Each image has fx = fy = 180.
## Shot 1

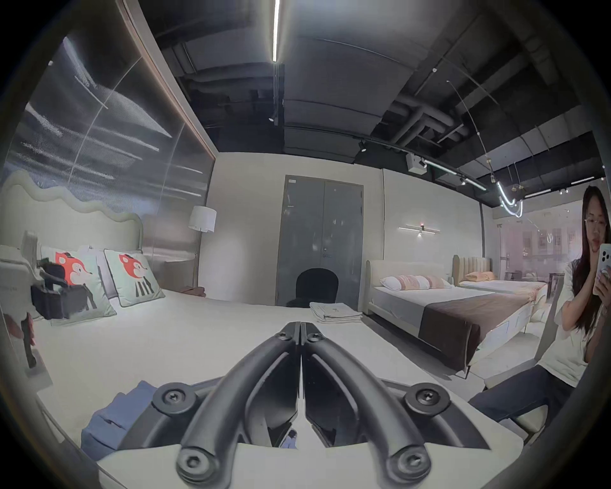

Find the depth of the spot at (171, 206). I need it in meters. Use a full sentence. The distance between the lens and the spot at (171, 206) is 1.87 meters.
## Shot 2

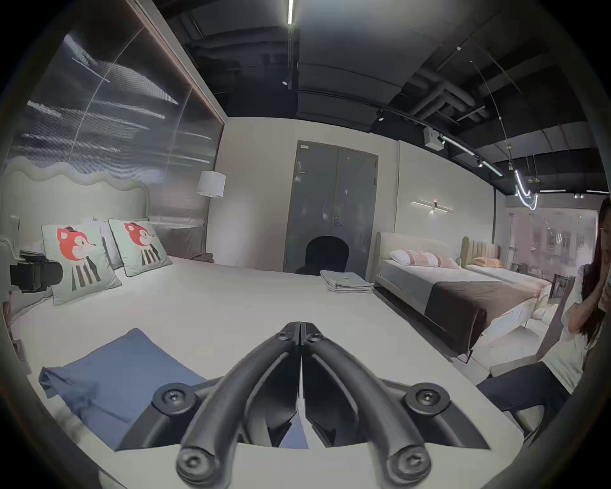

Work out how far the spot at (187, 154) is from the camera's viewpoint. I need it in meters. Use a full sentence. The distance from the camera to the spot at (187, 154) is 1.86 meters.
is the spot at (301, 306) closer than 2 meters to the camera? yes
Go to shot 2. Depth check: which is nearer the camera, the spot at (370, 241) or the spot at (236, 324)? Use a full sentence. Of the spot at (370, 241) and the spot at (236, 324), the one in front from the camera's view is the spot at (236, 324).
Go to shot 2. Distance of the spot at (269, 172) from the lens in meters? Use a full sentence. Measured from the camera, the spot at (269, 172) is 2.76 meters away.
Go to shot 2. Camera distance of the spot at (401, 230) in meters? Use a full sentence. As far as I can tell, the spot at (401, 230) is 3.00 meters from the camera.
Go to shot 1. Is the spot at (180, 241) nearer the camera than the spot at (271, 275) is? yes
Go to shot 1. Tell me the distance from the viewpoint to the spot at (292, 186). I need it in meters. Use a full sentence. The distance from the camera to the spot at (292, 186) comes out to 3.04 meters.
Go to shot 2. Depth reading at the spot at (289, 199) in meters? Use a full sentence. The distance between the lens and the spot at (289, 199) is 2.83 meters.
